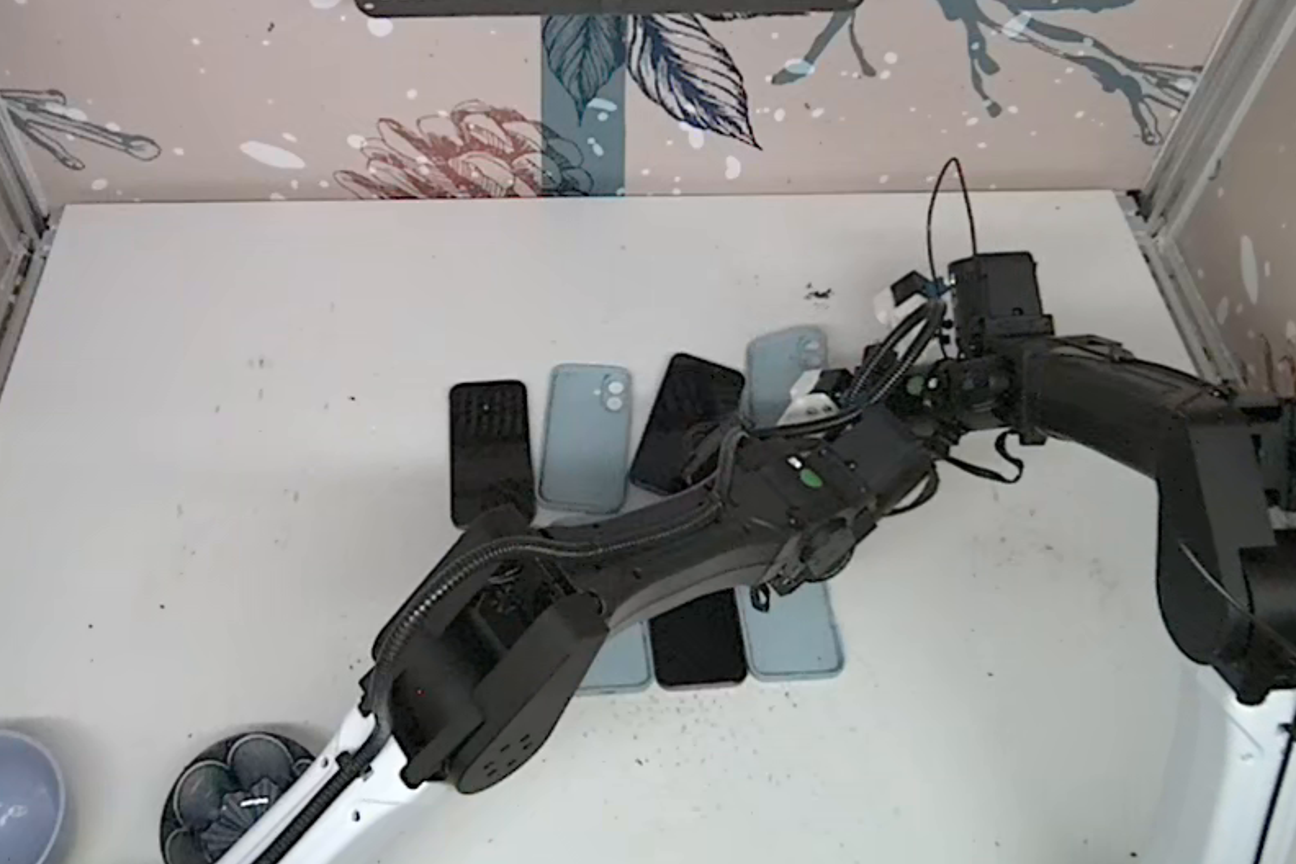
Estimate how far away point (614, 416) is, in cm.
107.5
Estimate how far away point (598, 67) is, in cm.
117.6
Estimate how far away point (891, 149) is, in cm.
124.4
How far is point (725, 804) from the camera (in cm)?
85.4
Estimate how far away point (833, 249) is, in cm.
123.7
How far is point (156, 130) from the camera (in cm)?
122.5
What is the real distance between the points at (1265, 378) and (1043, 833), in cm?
52.7
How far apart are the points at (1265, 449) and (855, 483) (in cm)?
25.4
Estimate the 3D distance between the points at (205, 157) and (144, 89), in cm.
9.4
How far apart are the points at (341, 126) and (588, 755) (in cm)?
67.0
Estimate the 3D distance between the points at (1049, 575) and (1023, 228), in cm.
40.8
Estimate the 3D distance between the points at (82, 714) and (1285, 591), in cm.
80.1
